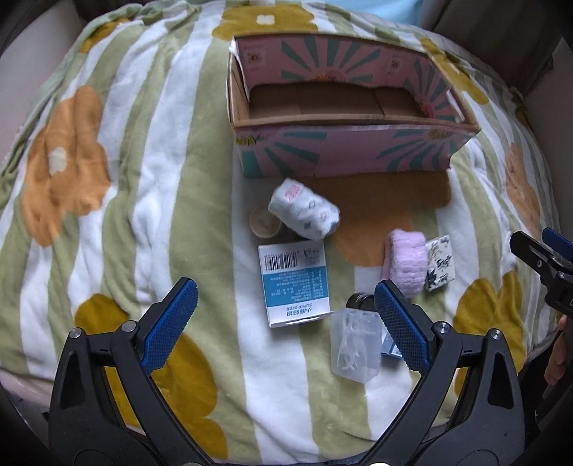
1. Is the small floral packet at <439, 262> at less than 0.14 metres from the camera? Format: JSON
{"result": false}
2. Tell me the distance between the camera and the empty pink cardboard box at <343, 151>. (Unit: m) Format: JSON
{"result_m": 0.226}
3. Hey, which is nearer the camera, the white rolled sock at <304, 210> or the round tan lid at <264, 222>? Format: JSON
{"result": "white rolled sock"}
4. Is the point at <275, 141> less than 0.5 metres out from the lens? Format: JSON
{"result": true}
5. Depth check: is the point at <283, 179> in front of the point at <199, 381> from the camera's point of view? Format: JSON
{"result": false}
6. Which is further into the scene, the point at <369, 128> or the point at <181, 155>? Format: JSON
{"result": "point at <181, 155>"}
